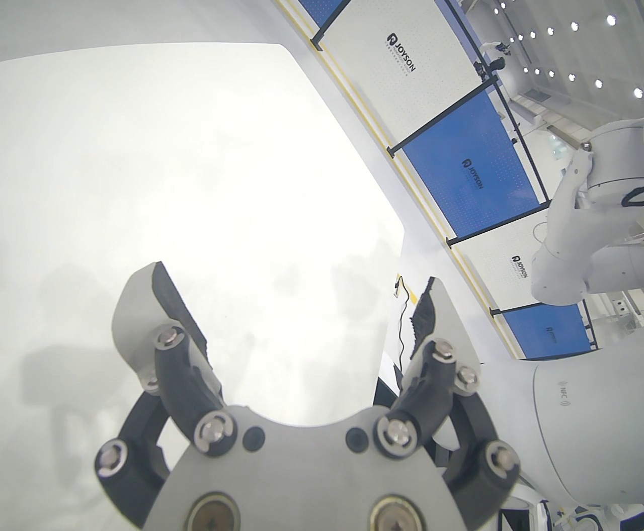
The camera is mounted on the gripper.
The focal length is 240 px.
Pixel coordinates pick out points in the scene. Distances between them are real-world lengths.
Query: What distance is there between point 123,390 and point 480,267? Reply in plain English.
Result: The real-world distance between point 123,390 and point 480,267 is approximately 13.1 feet.
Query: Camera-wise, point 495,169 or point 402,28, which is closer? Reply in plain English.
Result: Point 495,169 and point 402,28 differ in depth, and the closer of them is point 402,28.
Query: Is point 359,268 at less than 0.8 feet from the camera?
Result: no
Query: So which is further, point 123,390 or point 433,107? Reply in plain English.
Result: Depth comparison of point 123,390 and point 433,107: the farther is point 433,107.
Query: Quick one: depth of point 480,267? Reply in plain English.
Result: From the viewpoint of this photo, point 480,267 is 10.7 feet away.
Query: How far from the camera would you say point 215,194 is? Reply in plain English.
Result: The camera depth at point 215,194 is 1.0 feet.
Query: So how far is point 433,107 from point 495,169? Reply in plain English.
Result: The estimated distance from point 495,169 to point 433,107 is 3.1 feet.
